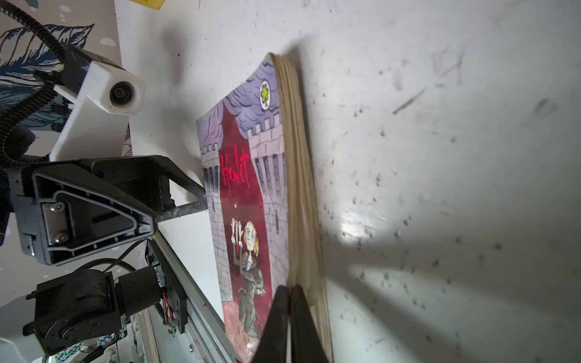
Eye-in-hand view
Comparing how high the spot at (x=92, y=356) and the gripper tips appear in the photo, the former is lower.
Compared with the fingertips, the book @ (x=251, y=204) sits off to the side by 0.9 in left.
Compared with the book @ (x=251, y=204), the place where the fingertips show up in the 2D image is lower.
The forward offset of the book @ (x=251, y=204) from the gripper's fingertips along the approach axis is 1.8 in.
